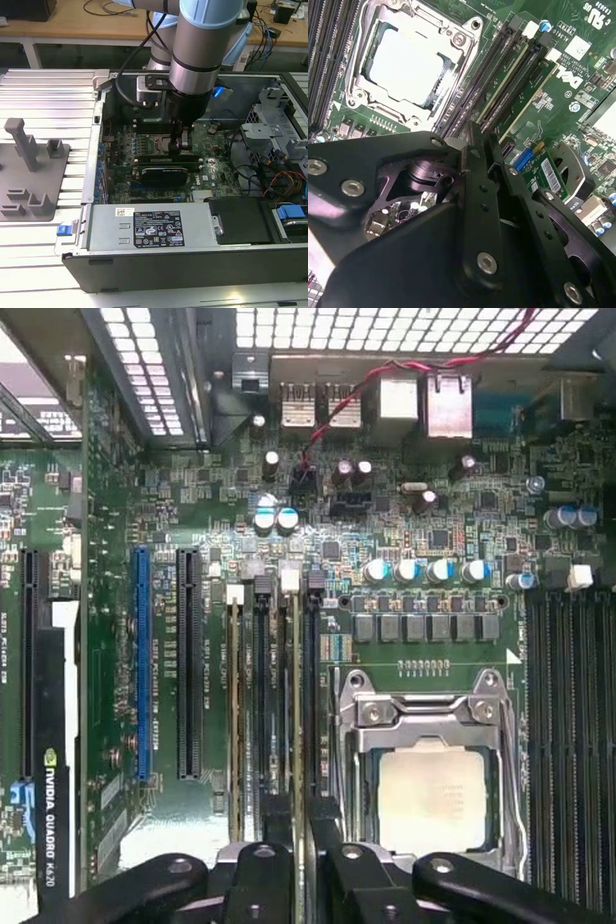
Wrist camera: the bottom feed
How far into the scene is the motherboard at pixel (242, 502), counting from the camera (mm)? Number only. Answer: 208
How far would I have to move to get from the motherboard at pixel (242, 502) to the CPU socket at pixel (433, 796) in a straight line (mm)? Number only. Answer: 141
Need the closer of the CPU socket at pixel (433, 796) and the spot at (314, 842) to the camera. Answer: spot at (314, 842)
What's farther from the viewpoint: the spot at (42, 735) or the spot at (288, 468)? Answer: spot at (288, 468)
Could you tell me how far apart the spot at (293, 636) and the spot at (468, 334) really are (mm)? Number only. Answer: 121
